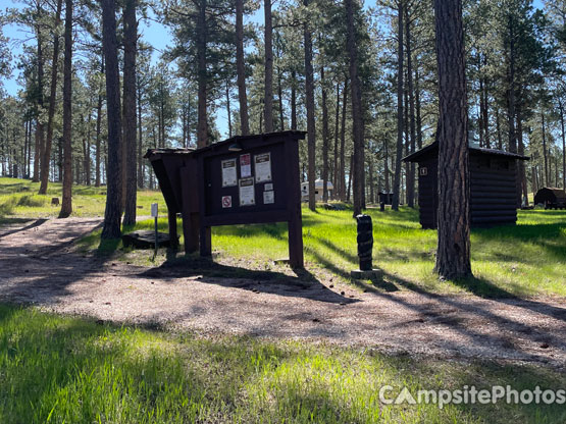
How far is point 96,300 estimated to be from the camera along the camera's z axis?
634 centimetres

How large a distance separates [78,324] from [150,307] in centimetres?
153

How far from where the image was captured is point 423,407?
253 centimetres

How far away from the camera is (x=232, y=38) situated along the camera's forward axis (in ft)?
75.5

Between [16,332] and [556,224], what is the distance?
14.5 m

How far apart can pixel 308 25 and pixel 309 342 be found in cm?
2062

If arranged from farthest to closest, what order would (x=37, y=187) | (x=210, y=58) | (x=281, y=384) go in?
(x=37, y=187) → (x=210, y=58) → (x=281, y=384)

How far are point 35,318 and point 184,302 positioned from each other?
2.03m

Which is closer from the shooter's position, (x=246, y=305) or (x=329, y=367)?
(x=329, y=367)

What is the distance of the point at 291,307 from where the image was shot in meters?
5.99

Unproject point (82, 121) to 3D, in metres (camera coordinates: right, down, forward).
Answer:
(-20.69, -9.34, 45.94)

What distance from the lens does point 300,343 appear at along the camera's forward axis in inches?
157

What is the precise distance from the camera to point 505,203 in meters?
16.2

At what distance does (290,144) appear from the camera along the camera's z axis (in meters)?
9.27

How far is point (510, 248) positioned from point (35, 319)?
10.5 m

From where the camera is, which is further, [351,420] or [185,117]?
[185,117]

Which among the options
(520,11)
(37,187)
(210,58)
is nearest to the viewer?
(210,58)

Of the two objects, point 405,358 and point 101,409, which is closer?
point 101,409

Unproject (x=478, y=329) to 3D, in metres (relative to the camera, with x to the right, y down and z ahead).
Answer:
(2.10, 1.26, 4.46)

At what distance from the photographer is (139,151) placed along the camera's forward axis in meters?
53.1

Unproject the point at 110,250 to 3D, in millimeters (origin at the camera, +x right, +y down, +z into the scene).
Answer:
(-4784, 1067, 12335)

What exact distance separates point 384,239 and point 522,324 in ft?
27.6

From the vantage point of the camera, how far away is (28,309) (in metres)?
5.11
